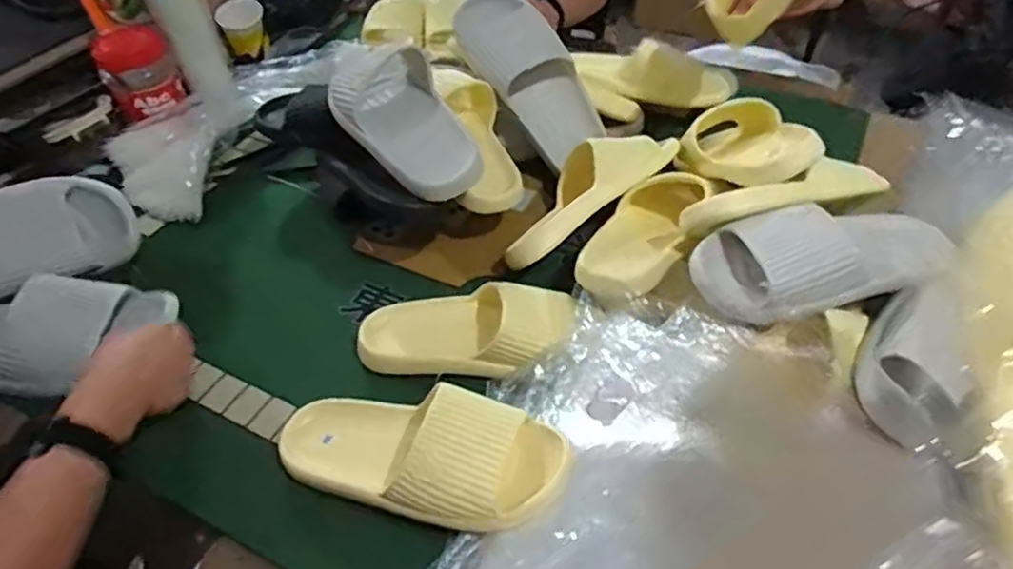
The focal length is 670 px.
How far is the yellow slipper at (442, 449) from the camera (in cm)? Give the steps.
Edge pixels: (298, 408), (557, 491)
True span across the view ≈ 22.4 cm
Apparent span = √((557 - 298)² + (491 - 408)²) = 272 px
Distance = focal length · true span / apparent span = 670 · 22.4 / 272 = 55.2 cm
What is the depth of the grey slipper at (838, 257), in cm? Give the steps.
Edge pixels: (695, 287), (936, 227)
True span across the view ≈ 23.2 cm
Apparent span = √((936 - 695)² + (287 - 227)²) = 248 px
Distance = focal length · true span / apparent span = 670 · 23.2 / 248 = 62.7 cm
